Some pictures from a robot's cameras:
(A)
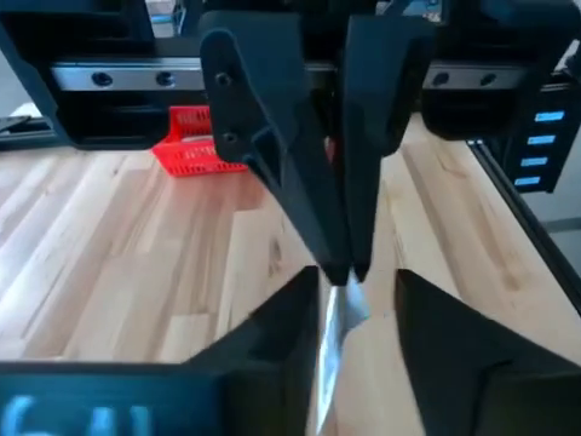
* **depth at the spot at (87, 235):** 47.9 centimeters.
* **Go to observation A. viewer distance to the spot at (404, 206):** 45.0 centimeters.
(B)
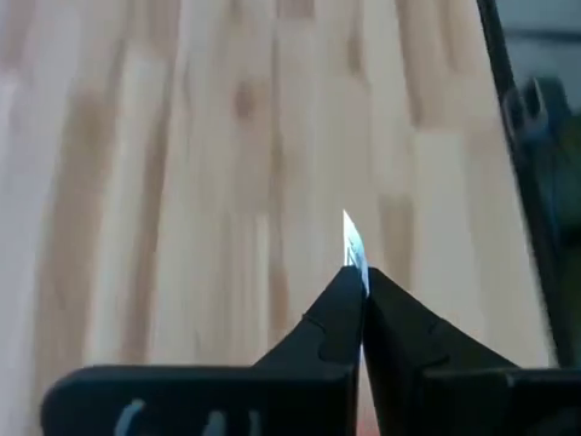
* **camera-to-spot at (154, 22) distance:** 40.5 centimeters.
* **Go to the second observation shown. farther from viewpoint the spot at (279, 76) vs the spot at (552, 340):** The spot at (279, 76).
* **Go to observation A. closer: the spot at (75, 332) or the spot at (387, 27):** The spot at (387, 27).
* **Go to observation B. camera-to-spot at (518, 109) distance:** 37.4 centimeters.
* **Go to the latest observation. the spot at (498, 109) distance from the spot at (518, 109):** 2.1 centimeters.
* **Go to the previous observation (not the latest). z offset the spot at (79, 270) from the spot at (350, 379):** 13.4 centimeters.
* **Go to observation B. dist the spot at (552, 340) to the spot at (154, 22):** 47.0 centimeters.
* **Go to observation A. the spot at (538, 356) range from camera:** 5.8 centimeters.
